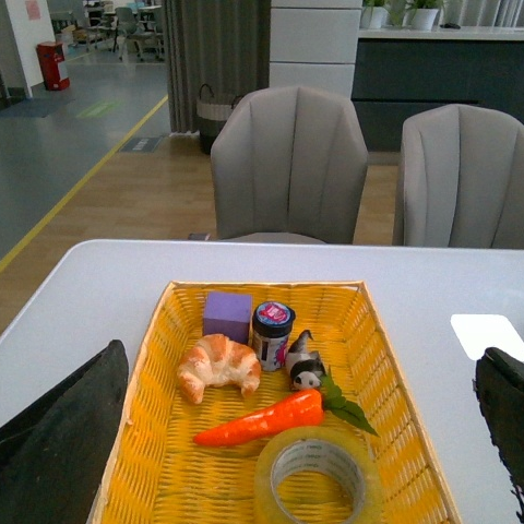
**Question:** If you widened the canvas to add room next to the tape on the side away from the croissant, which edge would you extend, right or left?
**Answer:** right

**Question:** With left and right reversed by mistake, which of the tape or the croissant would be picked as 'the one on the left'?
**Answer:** the tape

